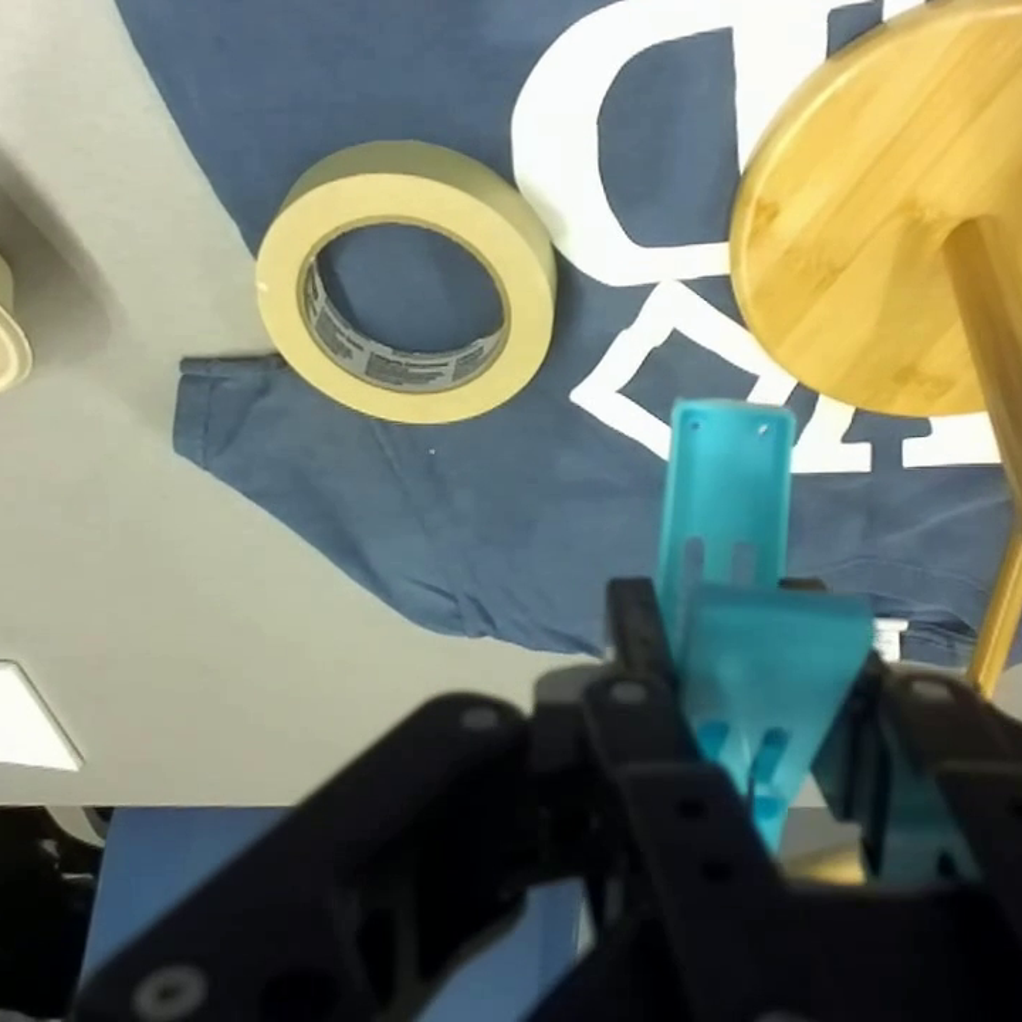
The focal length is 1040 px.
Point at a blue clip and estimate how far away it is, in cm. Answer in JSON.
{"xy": [771, 643], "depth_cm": 13.9}
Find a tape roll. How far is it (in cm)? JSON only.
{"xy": [385, 182], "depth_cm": 35.9}
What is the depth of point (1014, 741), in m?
0.122
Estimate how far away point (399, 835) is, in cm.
10.0
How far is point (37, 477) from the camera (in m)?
0.544
